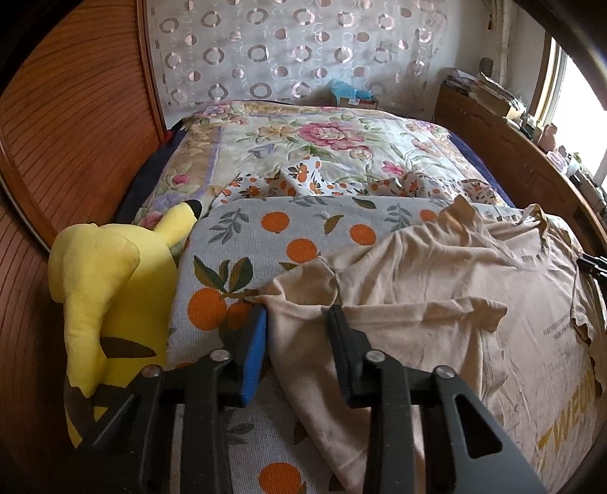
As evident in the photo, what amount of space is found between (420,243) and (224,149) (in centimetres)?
71.3

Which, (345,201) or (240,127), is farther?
(240,127)

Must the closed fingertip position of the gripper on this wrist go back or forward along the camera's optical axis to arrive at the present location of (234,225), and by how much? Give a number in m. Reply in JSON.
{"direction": "forward", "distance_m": 0.037}

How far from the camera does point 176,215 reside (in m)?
0.389

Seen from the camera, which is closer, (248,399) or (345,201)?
(248,399)

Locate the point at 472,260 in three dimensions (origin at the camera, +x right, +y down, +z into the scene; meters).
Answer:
(0.140, 0.004, 0.149)

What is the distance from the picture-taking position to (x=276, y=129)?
0.832 meters

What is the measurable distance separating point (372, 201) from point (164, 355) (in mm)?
269

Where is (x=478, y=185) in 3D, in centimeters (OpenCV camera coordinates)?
(67.5, -26.2, 65.4)

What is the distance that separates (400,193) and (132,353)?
0.687m

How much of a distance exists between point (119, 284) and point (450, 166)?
1100 millimetres

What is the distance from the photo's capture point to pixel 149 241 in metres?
0.289

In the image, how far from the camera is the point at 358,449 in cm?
8.0

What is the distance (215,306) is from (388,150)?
2.920 ft

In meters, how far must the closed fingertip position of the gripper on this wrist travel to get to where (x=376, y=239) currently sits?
0.079

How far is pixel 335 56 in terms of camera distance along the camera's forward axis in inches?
48.99

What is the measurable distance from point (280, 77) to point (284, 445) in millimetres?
1894

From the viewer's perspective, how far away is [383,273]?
140 mm

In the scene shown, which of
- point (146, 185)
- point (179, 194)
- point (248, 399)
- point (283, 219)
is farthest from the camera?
point (146, 185)

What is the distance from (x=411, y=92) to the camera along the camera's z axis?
1.440m

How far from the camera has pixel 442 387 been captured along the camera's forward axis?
57 mm

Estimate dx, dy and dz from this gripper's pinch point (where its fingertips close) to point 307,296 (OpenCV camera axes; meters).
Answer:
(0.006, -0.012, 0.002)

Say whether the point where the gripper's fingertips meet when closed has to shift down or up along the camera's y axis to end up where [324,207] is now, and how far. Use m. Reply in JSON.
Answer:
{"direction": "up", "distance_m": 0.073}

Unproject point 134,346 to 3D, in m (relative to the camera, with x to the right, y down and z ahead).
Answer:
(-0.178, 0.099, 0.198)

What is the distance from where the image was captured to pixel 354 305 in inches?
5.08

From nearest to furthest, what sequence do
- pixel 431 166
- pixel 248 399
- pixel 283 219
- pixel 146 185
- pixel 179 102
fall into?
1. pixel 248 399
2. pixel 283 219
3. pixel 146 185
4. pixel 431 166
5. pixel 179 102

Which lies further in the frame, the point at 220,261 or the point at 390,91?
the point at 390,91
